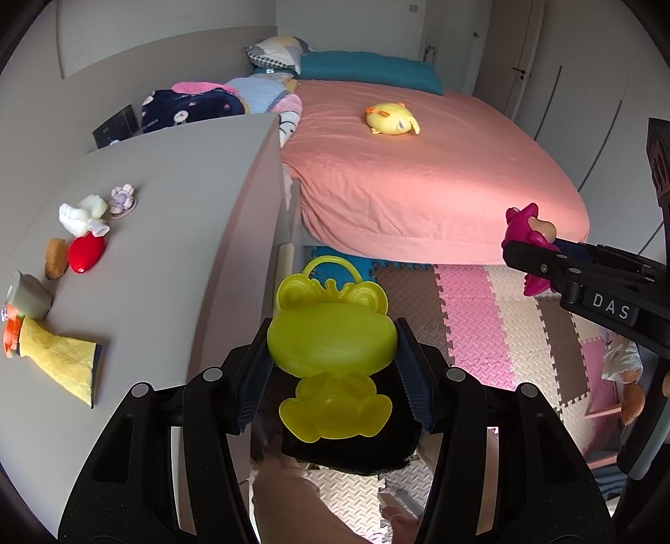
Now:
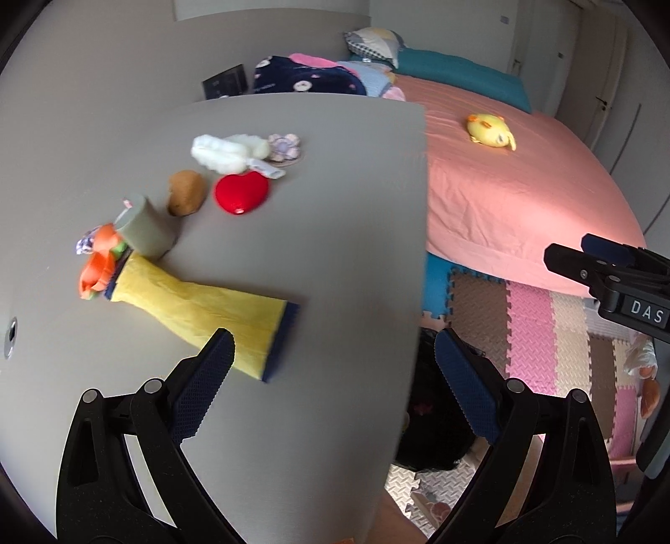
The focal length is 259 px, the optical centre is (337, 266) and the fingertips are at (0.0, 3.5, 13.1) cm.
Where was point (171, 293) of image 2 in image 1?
[41, 345]
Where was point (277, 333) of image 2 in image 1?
[93, 369]
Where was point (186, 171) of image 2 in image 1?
[53, 239]
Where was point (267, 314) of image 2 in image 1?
[87, 355]
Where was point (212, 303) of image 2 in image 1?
[60, 350]
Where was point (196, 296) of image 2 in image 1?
[53, 346]
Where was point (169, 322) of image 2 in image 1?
[43, 367]
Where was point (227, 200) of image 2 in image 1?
[73, 262]
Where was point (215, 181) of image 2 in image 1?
[70, 245]
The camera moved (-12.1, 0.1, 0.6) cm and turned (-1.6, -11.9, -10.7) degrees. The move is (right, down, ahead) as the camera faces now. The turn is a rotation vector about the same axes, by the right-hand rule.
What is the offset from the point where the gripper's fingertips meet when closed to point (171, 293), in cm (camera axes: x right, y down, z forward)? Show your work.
Match in image 1: (41, 345)
Lens distortion: too large to triangulate
Estimated depth ≈ 13.2 cm
Right of the camera ≈ -10.0 cm
Down from the camera ≈ 1.6 cm
From the fingertips = (right, down, depth) − fingertips = (-10.0, 1.6, 13.2) − (0.0, 3.5, 13.1) = (-10.0, -1.9, 0.1) cm
Would the fingertips close on that exact spot? no
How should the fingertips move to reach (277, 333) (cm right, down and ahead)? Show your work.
Match in image 1: (93, 369)
Lens distortion: too large to triangulate
Estimated depth ≈ 13.9 cm
Right of the camera ≈ -3.3 cm
Down from the camera ≈ 3.8 cm
From the fingertips = (right, down, depth) − fingertips = (-3.3, 3.8, 13.9) − (0.0, 3.5, 13.1) = (-3.3, 0.3, 0.8) cm
Would the fingertips close on that exact spot? maybe
